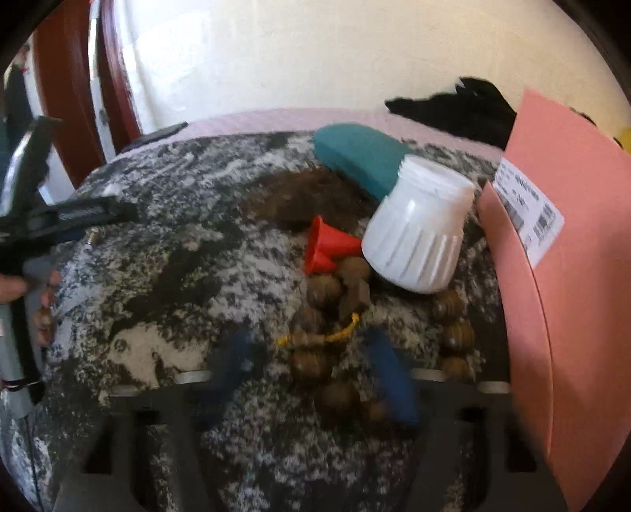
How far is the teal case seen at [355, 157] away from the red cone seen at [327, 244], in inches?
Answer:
4.0
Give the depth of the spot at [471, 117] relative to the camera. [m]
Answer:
0.336
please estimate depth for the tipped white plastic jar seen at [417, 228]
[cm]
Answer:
10.9
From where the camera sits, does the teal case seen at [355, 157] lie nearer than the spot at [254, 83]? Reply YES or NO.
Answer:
YES
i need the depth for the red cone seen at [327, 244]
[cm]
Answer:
13.8
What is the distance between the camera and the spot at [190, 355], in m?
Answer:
0.118
